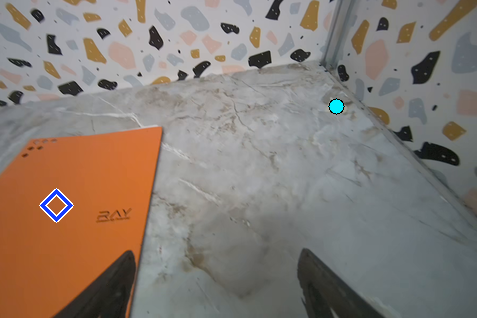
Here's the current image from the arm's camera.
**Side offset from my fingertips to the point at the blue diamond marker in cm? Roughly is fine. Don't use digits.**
twenty-one centimetres left

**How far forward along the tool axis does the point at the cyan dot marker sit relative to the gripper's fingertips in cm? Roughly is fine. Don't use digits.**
twenty-four centimetres

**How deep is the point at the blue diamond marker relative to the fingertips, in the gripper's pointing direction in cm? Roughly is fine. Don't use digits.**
thirteen centimetres

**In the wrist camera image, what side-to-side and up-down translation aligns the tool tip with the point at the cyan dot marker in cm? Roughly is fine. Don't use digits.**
twenty-one centimetres right, two centimetres up

